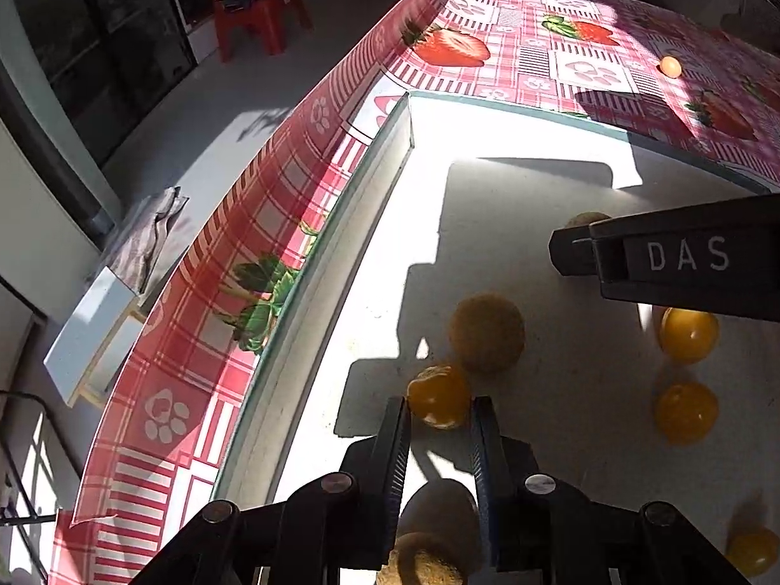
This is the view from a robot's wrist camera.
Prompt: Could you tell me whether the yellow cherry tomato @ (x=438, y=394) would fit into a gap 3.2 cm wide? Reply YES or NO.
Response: YES

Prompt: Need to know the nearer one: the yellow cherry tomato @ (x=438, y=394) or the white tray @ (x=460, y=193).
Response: the yellow cherry tomato

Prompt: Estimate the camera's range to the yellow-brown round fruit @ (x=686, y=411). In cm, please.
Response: 11.1 cm

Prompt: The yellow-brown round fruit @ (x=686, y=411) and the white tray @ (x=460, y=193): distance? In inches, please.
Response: 5.3 in

